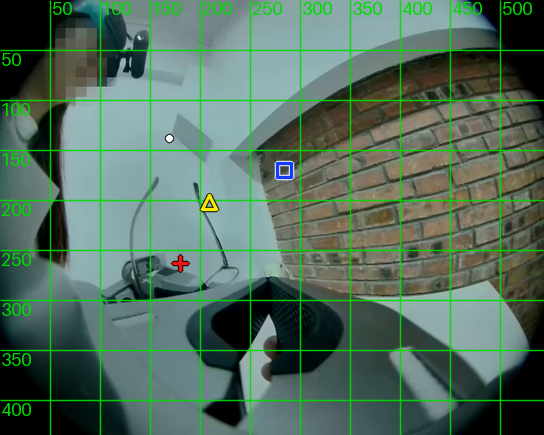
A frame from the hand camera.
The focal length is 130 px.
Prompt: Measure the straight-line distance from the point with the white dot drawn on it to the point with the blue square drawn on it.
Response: approx. 614 millimeters

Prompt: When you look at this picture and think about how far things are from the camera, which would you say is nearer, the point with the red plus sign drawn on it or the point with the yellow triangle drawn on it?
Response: the point with the red plus sign drawn on it

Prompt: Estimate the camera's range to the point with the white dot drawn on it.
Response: approx. 491 millimeters

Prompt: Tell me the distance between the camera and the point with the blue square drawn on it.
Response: approx. 527 millimeters

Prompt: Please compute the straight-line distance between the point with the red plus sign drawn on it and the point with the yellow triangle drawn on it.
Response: approx. 304 millimeters

